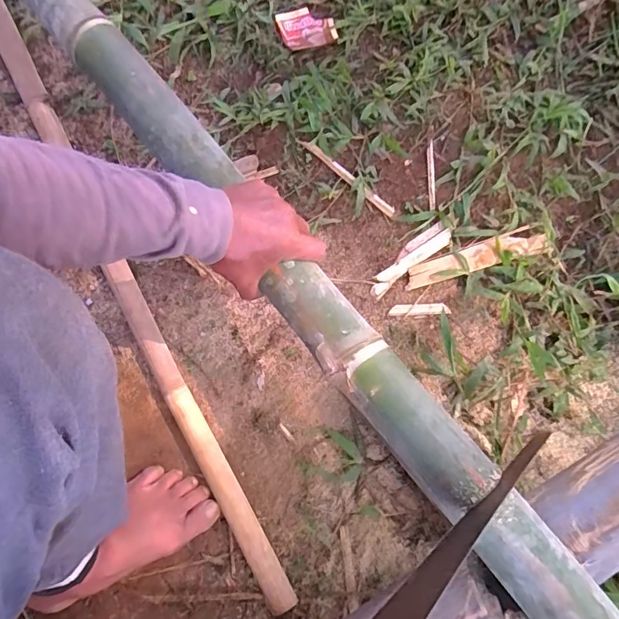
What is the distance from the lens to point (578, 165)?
70.7 cm

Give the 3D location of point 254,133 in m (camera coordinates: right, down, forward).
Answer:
(-0.083, -0.261, 0.685)

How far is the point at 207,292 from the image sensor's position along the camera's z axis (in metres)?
0.625

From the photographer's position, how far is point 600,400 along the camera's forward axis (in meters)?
0.638

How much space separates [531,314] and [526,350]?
0.060 m

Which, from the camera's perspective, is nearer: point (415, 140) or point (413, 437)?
point (413, 437)

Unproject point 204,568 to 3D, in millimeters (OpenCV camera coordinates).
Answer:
(-129, 318, 529)

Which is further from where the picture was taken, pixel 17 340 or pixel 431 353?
pixel 431 353

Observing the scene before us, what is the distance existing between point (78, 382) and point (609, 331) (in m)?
0.691

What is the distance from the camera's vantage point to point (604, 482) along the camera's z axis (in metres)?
0.450

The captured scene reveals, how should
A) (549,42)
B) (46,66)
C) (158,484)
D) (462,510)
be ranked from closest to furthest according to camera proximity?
(462,510)
(158,484)
(46,66)
(549,42)

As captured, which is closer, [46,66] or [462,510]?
[462,510]

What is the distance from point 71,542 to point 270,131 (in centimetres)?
58.3

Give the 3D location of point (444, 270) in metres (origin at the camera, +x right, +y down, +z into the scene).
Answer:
(0.192, -0.054, 0.656)

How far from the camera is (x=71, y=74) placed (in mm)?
688

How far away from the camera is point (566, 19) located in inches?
31.12

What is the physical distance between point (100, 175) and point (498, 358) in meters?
0.537

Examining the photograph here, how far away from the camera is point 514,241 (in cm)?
66.9

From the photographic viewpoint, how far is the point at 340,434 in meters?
0.583

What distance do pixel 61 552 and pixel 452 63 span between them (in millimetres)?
829

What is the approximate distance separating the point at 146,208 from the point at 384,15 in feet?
1.994

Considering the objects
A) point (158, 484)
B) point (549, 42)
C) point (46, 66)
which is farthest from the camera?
point (549, 42)

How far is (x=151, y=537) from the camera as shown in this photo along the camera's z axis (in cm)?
48.8
